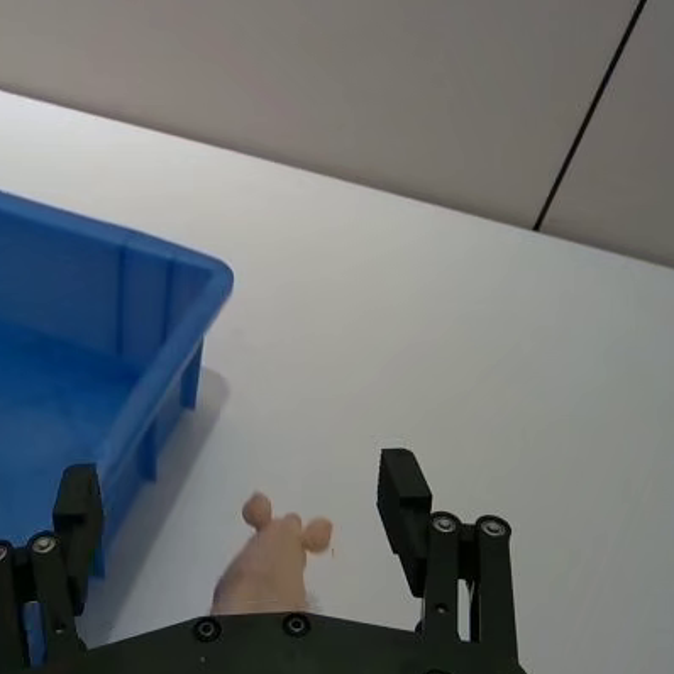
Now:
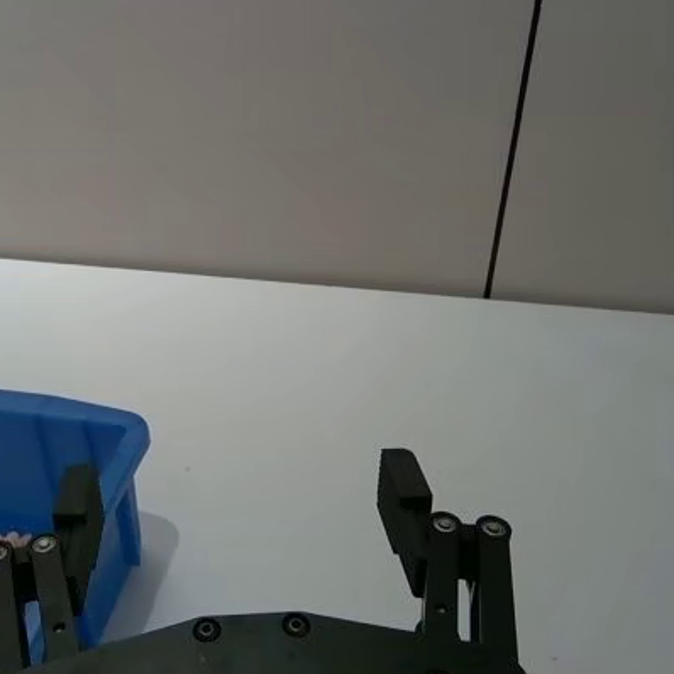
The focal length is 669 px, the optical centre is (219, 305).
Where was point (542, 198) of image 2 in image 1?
[622, 139]
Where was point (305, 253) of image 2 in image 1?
[368, 151]
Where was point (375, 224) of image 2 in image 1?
[446, 134]
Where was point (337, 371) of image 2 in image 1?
[388, 270]
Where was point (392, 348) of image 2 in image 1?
[442, 258]
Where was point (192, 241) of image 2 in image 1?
[255, 118]
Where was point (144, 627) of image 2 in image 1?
[195, 464]
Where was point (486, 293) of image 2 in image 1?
[537, 225]
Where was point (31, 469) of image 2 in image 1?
[100, 301]
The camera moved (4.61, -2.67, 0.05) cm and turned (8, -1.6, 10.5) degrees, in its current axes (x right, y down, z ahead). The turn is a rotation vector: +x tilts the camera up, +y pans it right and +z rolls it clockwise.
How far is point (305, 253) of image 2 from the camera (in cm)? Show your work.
Same point in image 1: (368, 151)
Lens distortion: small
With the camera's turn undone = (368, 151) rotated by (-8, 1.6, -10.5) degrees = (362, 220)
Shift in x = 362 - 305 = 57 px
Pixels from centre = 362 - 219 = 143 px
Depth = (focal length * move right - pixels from centre * move ahead) / shift = (669 * 4.61 - 143 * 0.05) / 57 = (3084.09 - 7.15) / 57 = 3076.94 / 57 = 54.0 cm
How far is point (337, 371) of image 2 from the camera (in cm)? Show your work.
Same point in image 1: (388, 270)
Lens distortion: small
With the camera's turn undone = (388, 270) rotated by (-8, 1.6, -10.5) degrees = (407, 331)
Shift in x = 407 - 337 = 70 px
Pixels from centre = 407 - 219 = 188 px
Depth = (focal length * move right - pixels from centre * move ahead) / shift = (669 * 4.61 - 188 * 0.05) / 70 = (3084.09 - 9.4) / 70 = 3074.69 / 70 = 43.9 cm
